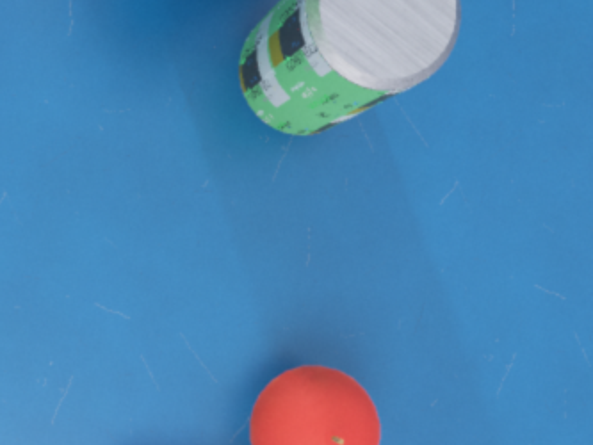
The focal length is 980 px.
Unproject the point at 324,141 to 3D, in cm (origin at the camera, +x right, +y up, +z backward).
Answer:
(1.4, 4.2, -52.8)

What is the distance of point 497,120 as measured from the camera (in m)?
0.557

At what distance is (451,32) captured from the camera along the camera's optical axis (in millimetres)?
417

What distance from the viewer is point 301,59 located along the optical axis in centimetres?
42.4

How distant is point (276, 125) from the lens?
1.669 feet

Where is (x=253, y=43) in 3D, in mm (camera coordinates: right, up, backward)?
(-22, 87, -486)

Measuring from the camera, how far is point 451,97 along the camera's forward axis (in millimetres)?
551

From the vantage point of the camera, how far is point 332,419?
1.503 feet

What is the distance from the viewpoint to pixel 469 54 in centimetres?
55.5

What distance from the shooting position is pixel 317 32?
403 millimetres

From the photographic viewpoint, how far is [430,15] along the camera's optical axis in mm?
415
